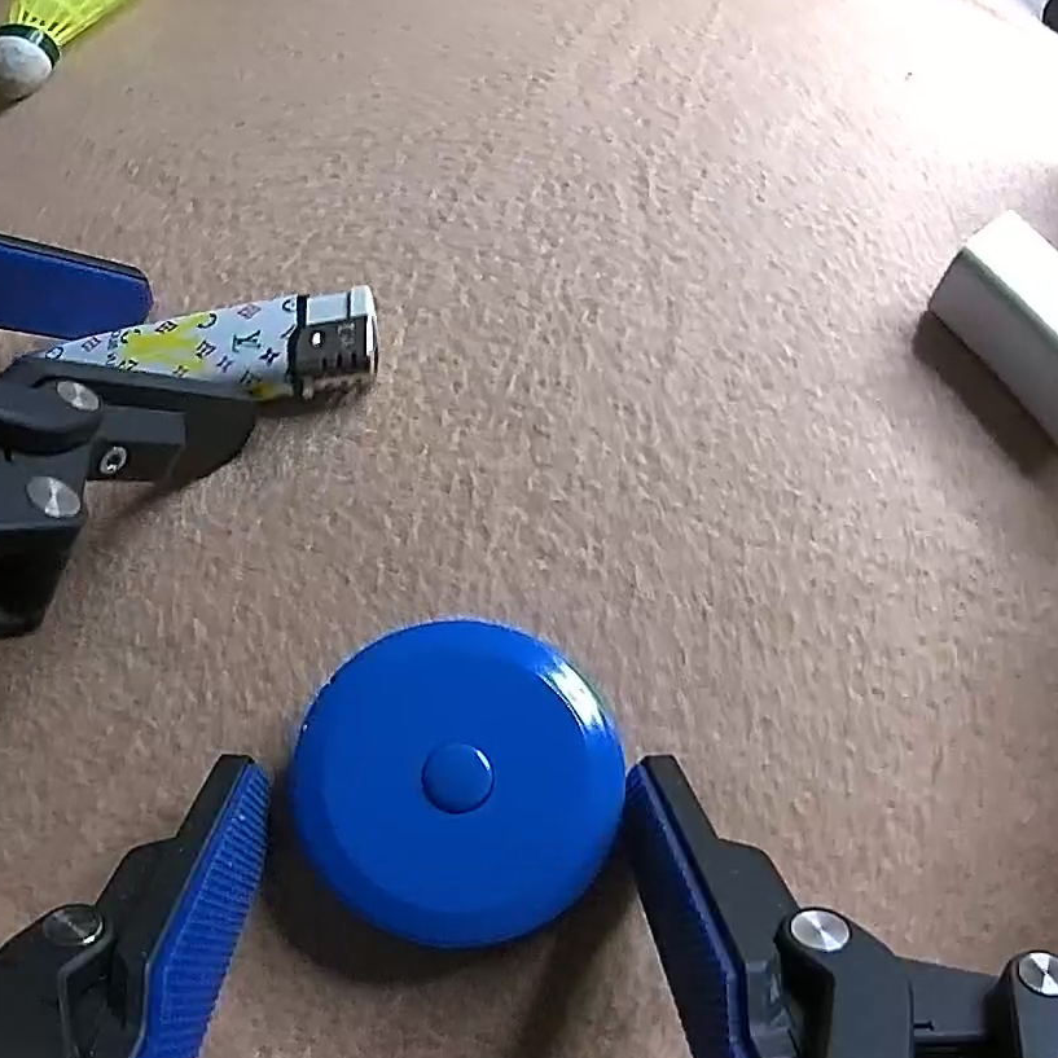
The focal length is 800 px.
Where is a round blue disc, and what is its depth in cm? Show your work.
Location: (456, 781)
Opposite edges: (341, 667), (574, 899)
Size in the image = sqrt((574 - 341)**2 + (899 - 667)**2) = 329 px
Actual size ~ 4.8 cm
Depth = focal length * actual size / size in the image = 800 * 4.8 / 329 = 11.7 cm
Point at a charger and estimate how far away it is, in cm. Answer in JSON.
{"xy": [1010, 297], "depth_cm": 13.3}
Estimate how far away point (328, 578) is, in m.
0.14
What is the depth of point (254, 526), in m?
0.14
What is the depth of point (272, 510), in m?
0.15
